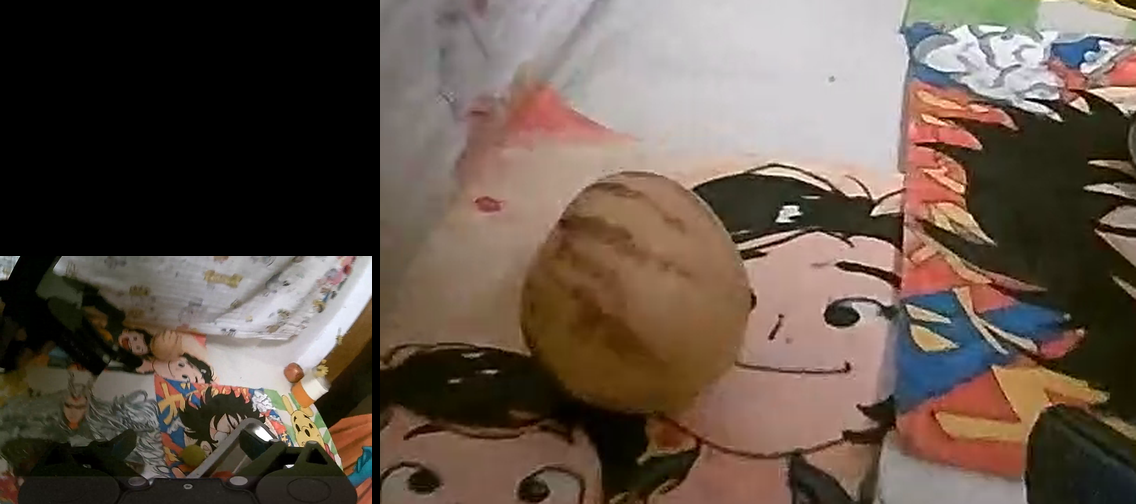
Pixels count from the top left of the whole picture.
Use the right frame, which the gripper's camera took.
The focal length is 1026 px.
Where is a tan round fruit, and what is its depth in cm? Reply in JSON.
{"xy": [637, 295], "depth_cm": 20.4}
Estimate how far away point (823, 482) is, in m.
0.212
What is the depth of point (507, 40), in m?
0.272
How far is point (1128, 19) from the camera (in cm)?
44.9
